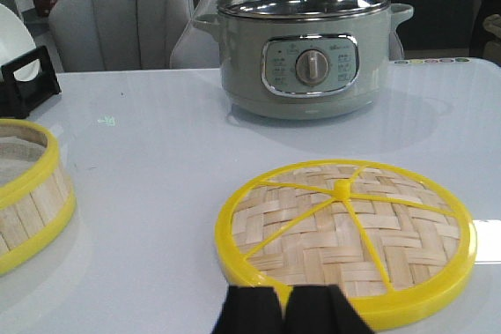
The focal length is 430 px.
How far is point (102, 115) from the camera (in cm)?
67.7
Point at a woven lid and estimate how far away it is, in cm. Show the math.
Pixel: (344, 231)
Endpoints: (225, 203), (470, 272)
Span in the image = √((470 − 225)² + (272 − 203)²) = 255 px
Real span ≈ 21.7 cm
Depth = focal length × real span ÷ span in the image = 430 × 21.7 ÷ 255 = 36.6 cm
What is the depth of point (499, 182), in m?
0.463
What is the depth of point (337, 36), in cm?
53.1
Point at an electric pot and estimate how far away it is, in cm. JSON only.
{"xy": [303, 58], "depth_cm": 53.4}
